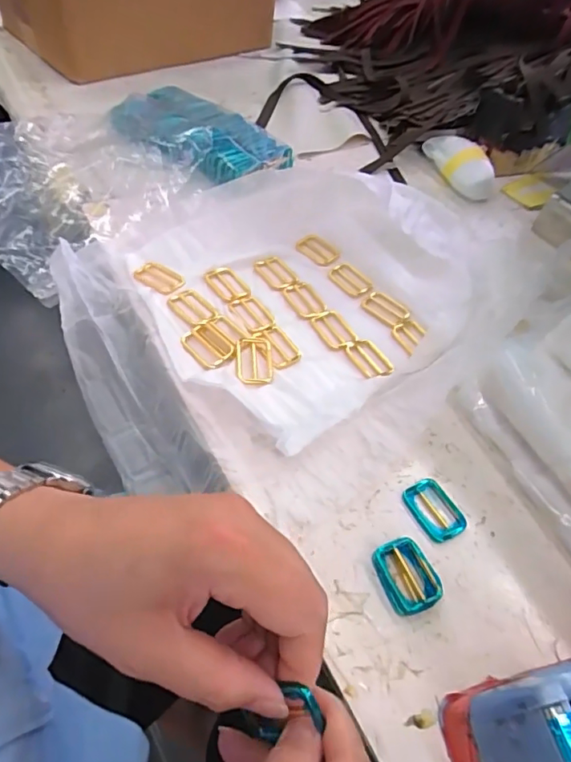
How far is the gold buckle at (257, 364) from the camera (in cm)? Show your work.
Edge pixels: (254, 337), (254, 386)
Actual size ≈ 4.2 cm
Size in pixels = 386 - 337 = 49 px
Focal length ≈ 510 px
Distance = focal length · actual size / size in pixels = 510 · 4.2 / 49 = 43.7 cm
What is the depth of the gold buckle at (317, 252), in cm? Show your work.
Edge pixels: (301, 238), (334, 263)
Actual size ≈ 4.4 cm
Size in pixels = √((334 - 301)² + (263 - 238)²) = 41 px
Distance = focal length · actual size / size in pixels = 510 · 4.4 / 41 = 54.7 cm
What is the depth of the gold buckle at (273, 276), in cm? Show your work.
Edge pixels: (261, 259), (291, 289)
Actual size ≈ 4.3 cm
Size in pixels = √((291 - 261)² + (289 - 259)²) = 42 px
Distance = focal length · actual size / size in pixels = 510 · 4.3 / 42 = 52.2 cm
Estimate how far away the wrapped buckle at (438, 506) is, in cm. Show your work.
Edge pixels: (413, 484), (455, 537)
Actual size ≈ 4.9 cm
Size in pixels = √((455 - 413)² + (537 - 484)²) = 68 px
Distance = focal length · actual size / size in pixels = 510 · 4.9 / 68 = 36.8 cm
